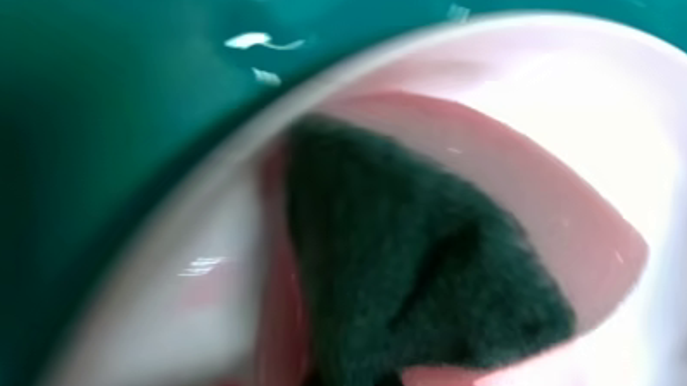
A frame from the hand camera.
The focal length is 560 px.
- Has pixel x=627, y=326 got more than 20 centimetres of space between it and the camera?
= Nope
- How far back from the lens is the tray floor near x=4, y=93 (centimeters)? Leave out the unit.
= 8.0
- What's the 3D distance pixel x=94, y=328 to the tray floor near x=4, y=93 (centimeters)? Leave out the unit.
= 3.8
